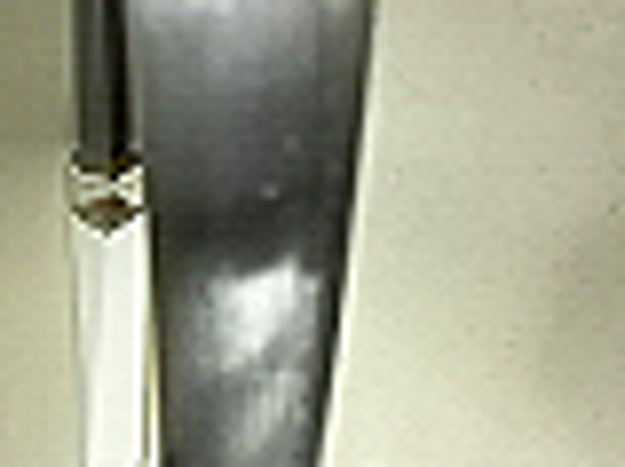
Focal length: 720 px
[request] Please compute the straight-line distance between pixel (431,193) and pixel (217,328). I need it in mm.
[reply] 569 mm
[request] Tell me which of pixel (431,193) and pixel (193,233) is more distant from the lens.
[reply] pixel (431,193)
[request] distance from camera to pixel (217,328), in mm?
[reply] 157 mm
